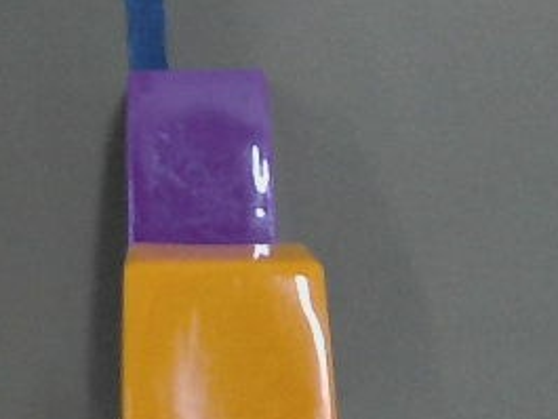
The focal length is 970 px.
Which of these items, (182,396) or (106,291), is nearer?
(182,396)

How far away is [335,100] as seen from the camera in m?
0.237

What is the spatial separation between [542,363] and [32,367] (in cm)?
12.1

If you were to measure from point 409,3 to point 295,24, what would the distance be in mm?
28

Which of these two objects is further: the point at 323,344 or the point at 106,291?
the point at 106,291

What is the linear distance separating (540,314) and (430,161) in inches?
1.74

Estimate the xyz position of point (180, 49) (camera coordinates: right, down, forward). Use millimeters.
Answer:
(-24, -38, 232)

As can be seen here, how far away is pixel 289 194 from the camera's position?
0.778 feet

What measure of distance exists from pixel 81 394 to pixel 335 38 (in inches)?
4.12

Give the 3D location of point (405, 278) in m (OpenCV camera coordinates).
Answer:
(0.029, 0.016, 0.241)

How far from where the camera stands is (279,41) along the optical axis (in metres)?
0.234

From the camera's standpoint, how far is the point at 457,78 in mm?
240

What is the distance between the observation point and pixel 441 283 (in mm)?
242

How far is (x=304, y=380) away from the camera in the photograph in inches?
6.18

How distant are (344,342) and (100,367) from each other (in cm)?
5.8

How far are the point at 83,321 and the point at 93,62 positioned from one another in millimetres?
62

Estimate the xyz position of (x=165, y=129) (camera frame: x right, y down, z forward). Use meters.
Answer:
(-0.024, -0.017, 0.203)

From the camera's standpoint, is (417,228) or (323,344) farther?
(417,228)

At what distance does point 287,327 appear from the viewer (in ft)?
0.521

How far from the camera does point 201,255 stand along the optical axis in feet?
0.540

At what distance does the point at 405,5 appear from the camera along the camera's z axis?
0.779ft
